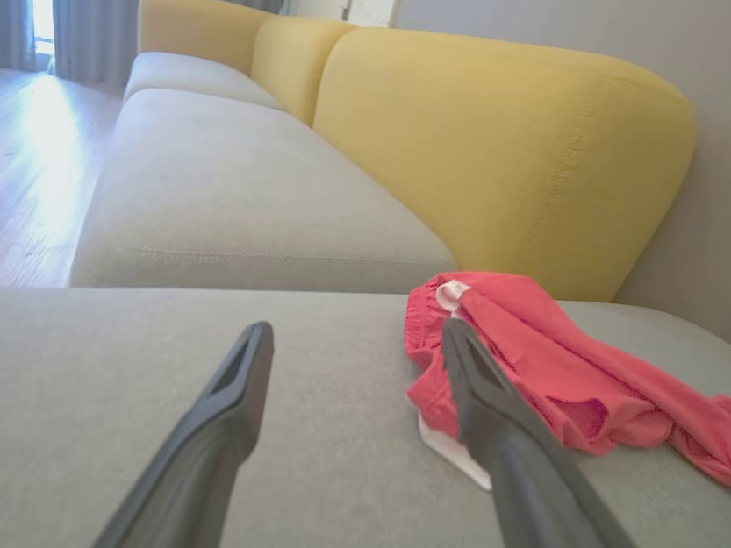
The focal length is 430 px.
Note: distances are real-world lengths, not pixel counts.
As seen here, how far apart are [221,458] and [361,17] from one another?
2.269 meters

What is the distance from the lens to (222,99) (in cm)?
133.0

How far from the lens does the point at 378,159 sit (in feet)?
3.586

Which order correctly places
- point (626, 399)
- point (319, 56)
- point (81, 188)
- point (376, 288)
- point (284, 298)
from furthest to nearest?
point (319, 56), point (81, 188), point (376, 288), point (284, 298), point (626, 399)

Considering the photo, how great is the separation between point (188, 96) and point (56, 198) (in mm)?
521

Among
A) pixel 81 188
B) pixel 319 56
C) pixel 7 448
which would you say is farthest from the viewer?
pixel 319 56

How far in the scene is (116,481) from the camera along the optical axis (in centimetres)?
19.8

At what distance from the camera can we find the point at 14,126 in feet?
5.880

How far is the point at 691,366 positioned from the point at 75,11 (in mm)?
3759

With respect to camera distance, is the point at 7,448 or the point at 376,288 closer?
the point at 7,448

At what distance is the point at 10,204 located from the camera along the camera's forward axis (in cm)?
118.3

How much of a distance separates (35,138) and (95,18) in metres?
1.688

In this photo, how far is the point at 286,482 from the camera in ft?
0.723

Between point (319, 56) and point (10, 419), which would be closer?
point (10, 419)

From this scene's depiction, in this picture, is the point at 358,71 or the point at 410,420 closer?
the point at 410,420

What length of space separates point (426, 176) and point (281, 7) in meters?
3.032

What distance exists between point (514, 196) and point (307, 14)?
99.86 inches

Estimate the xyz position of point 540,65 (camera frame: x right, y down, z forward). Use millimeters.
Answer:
(277, -332, 698)

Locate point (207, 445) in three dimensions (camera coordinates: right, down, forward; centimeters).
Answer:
(-2.7, 2.9, 7.1)

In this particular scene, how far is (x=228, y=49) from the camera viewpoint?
97.04 inches

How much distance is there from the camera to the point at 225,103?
1286 millimetres

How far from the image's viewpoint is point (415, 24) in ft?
5.269

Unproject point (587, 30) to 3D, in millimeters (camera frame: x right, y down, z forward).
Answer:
(484, -532, 955)
